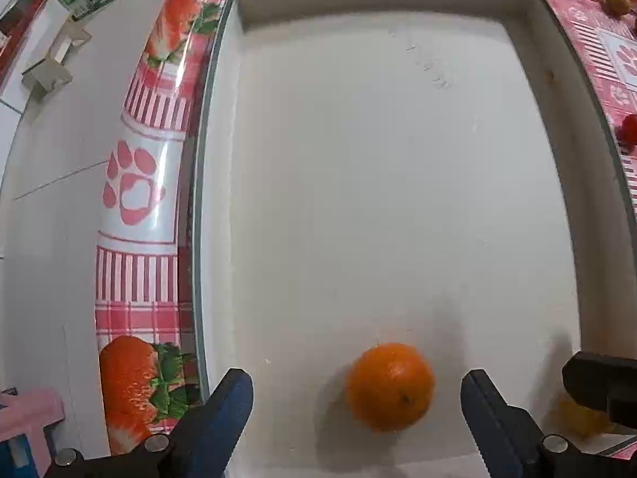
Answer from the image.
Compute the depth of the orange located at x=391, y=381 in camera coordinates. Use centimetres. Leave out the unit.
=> 13.1
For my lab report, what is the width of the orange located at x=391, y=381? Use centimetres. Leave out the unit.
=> 3.6
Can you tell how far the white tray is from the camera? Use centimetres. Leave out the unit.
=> 16.9
